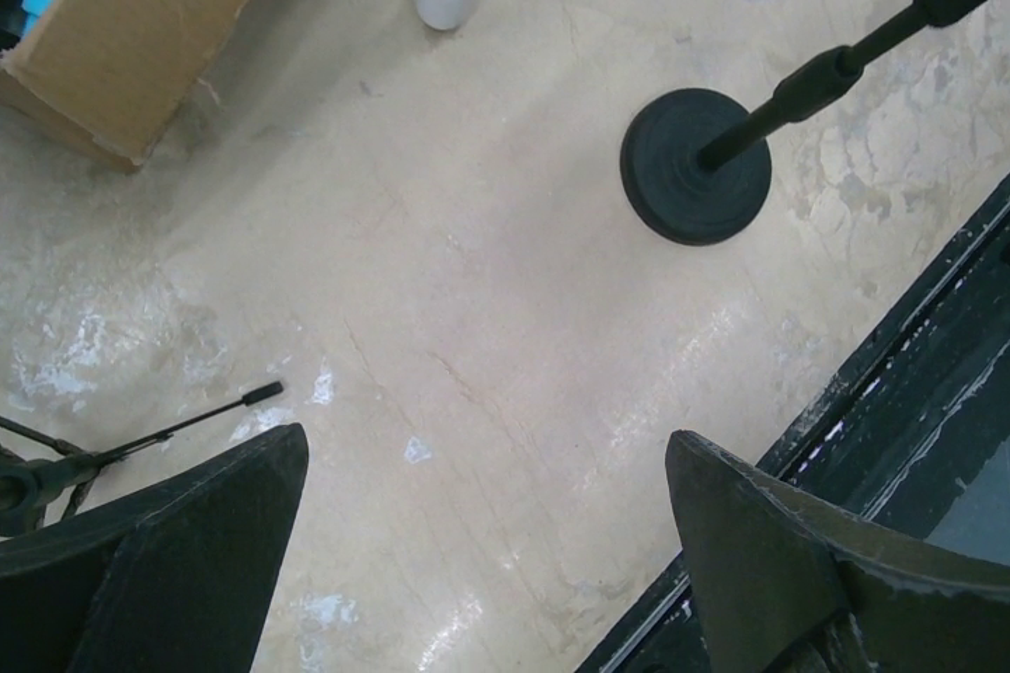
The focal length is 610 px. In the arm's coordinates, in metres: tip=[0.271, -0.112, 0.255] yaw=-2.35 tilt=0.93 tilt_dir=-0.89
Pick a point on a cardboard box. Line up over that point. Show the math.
Cardboard box: at (108, 62)
Going straight down, the gripper lands at: (440, 408)
Gap right in the image ≈ -0.151 m
Gap up in the image ≈ 0.150 m
Image right, in the arm's axes = (cos(yaw), sin(yaw)) = (cos(-2.35), sin(-2.35)) = (-0.703, -0.711)
Image up, in the arm's axes = (-sin(yaw), cos(yaw)) = (0.711, -0.703)
Move = gap right × image right + gap up × image up = -0.151 × (-0.703, -0.711) + 0.150 × (0.711, -0.703) = (0.213, 0.002) m
Target = tip + move = (0.271, -0.112) + (0.213, 0.002) = (0.484, -0.110) m
Distance to move = √(0.213² + 0.002²) = 0.213 m
Already lined up (within 0.02 m)? 0.213 ≥ 0.02, so no
